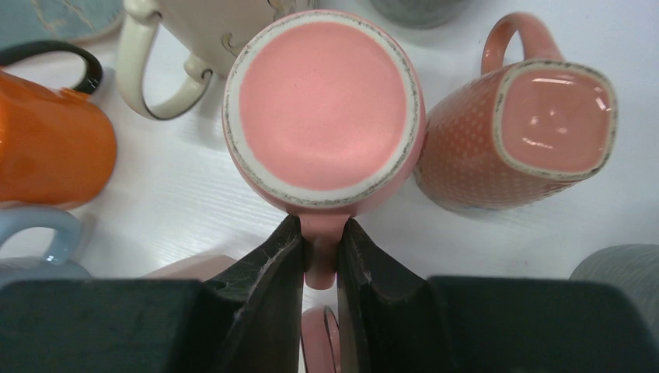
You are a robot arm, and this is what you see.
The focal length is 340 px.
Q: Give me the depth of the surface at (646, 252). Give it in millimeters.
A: Approx. 195 mm
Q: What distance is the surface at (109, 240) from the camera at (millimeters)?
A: Approx. 251 mm
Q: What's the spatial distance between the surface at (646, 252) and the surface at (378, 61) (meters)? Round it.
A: Approx. 0.21 m
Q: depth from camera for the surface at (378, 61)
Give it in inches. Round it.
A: Approx. 4 in
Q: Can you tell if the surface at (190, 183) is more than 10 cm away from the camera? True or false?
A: True
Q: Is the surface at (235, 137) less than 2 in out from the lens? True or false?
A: False
